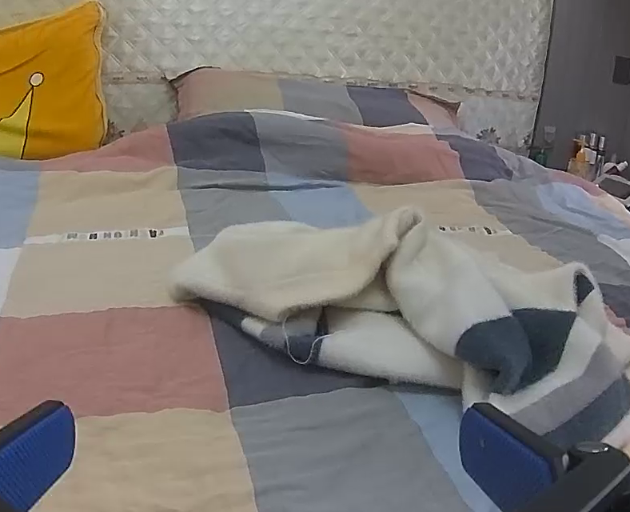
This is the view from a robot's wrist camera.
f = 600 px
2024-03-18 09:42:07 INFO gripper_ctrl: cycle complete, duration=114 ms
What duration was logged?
The logged duration was 114 ms.
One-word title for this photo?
Bedroom
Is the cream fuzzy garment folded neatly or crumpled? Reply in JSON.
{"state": "crumpled"}
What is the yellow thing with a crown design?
It is a yellow cushion.
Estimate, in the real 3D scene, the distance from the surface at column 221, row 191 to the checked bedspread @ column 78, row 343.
19.2 inches
